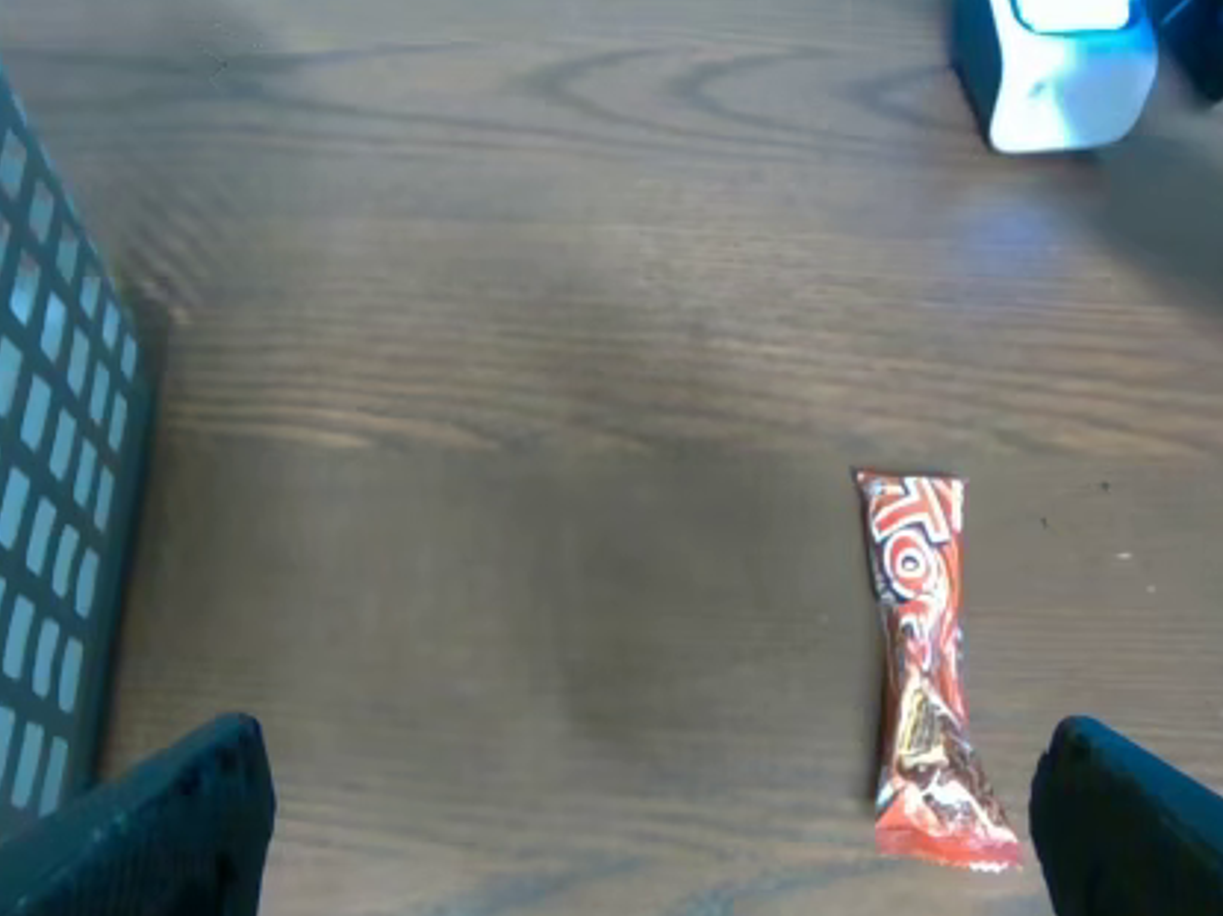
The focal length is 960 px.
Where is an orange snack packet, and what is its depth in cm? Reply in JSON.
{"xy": [944, 826], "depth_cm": 35.4}
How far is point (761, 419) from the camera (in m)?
0.472
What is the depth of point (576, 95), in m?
0.579
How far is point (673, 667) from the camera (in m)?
0.413
